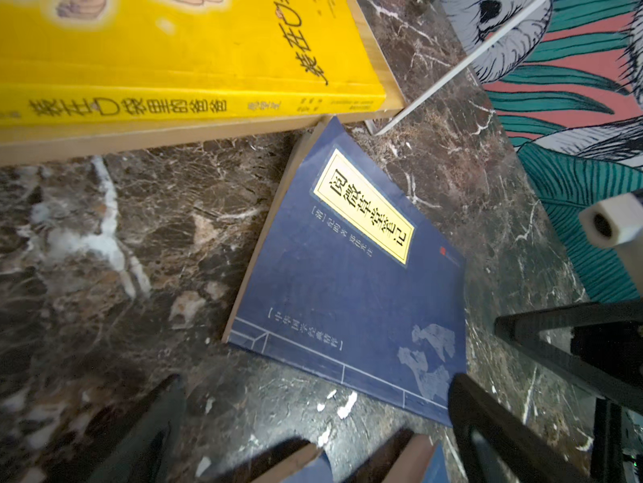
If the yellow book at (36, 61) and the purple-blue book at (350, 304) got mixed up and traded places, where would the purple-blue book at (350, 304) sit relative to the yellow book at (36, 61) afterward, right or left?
Left
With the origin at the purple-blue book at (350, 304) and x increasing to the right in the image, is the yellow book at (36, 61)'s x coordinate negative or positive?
Negative
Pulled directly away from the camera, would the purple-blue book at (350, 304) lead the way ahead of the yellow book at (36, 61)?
Yes
